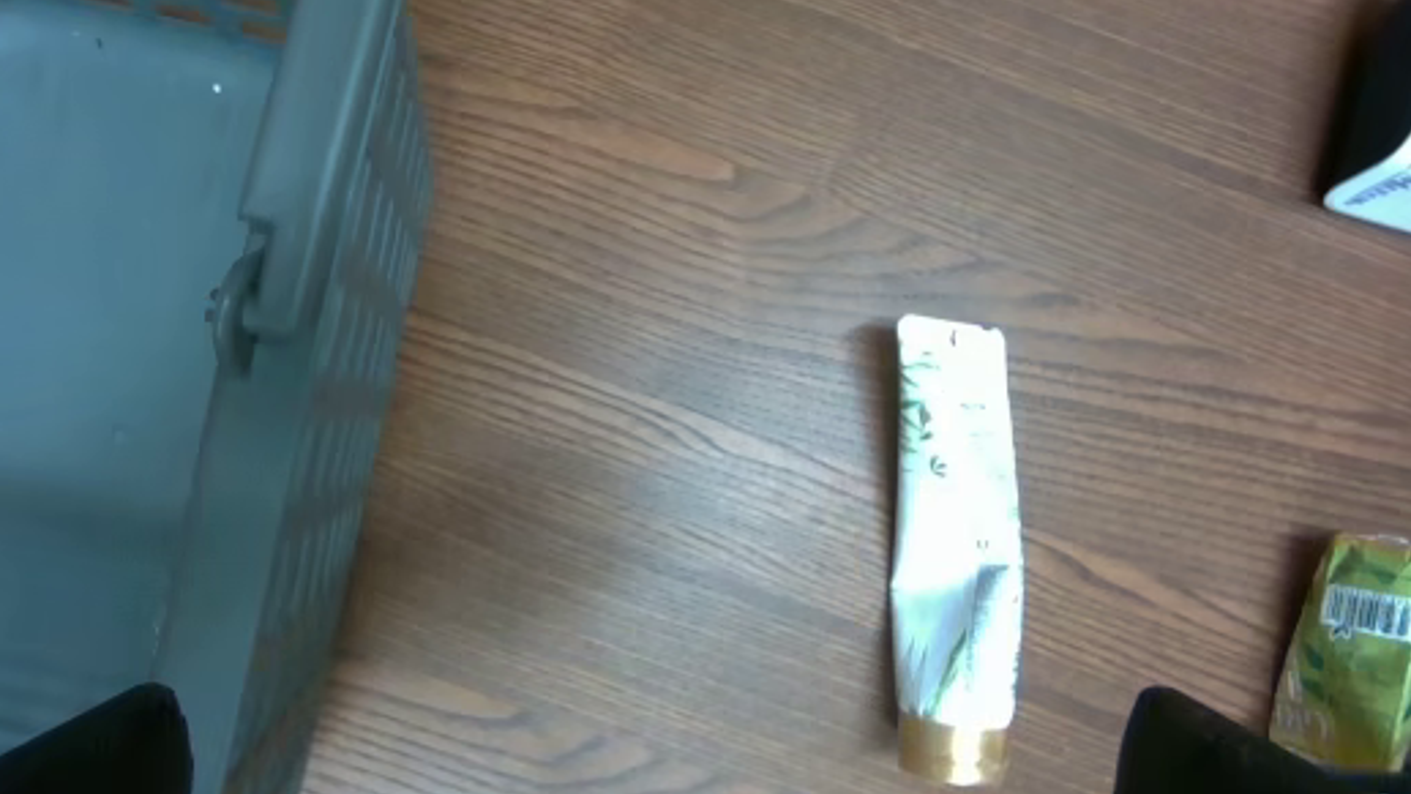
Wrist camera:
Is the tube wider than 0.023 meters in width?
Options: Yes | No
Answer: Yes
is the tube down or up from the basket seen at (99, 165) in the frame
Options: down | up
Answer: down
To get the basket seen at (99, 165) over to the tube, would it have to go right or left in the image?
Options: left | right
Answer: right
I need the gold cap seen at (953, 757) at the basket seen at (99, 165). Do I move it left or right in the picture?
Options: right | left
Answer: left
